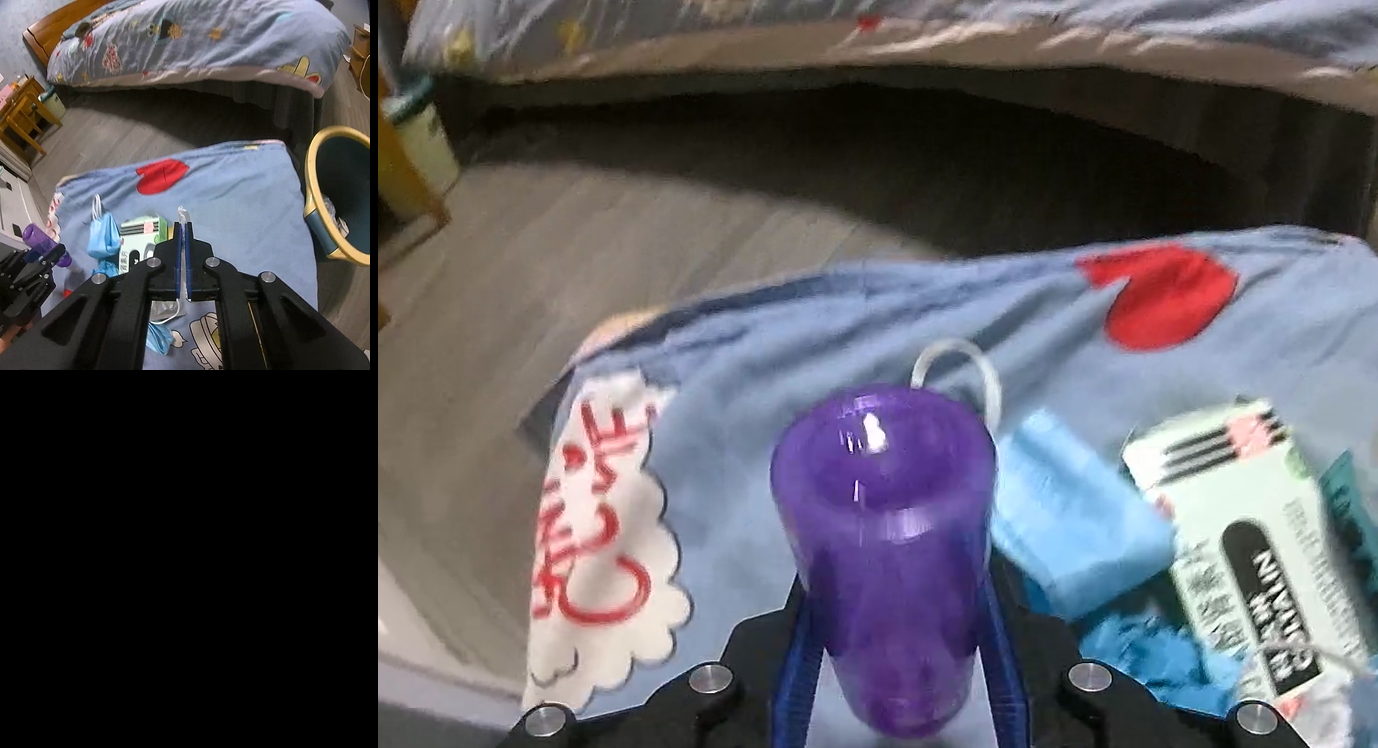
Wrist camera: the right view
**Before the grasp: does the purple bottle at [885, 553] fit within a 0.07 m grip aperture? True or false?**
true

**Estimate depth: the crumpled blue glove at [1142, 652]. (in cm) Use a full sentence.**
The crumpled blue glove at [1142, 652] is at a depth of 15.9 cm.

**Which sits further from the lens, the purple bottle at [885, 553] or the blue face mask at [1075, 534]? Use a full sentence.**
Of the blue face mask at [1075, 534] and the purple bottle at [885, 553], the more remote from the camera is the blue face mask.

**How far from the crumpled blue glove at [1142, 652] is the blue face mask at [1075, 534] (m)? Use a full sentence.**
distance from the blue face mask at [1075, 534] to the crumpled blue glove at [1142, 652] is roughly 0.046 m

